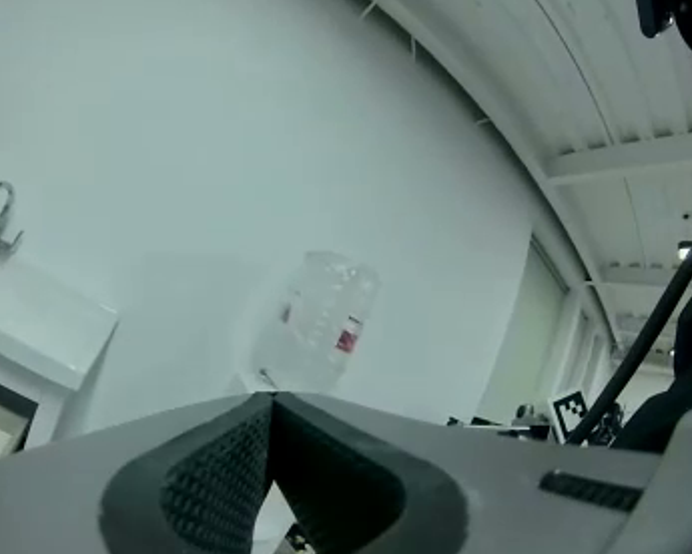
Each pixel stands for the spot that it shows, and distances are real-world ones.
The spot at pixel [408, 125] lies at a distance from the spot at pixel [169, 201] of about 1.28m.
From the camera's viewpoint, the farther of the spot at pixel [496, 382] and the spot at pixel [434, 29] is the spot at pixel [496, 382].
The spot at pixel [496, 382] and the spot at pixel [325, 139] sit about 2.31m from each other.
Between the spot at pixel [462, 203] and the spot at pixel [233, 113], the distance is 1.41m.
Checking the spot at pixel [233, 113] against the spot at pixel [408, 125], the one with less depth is the spot at pixel [233, 113].
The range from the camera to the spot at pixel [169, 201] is 0.93m.
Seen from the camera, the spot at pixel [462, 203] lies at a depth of 1.83m.
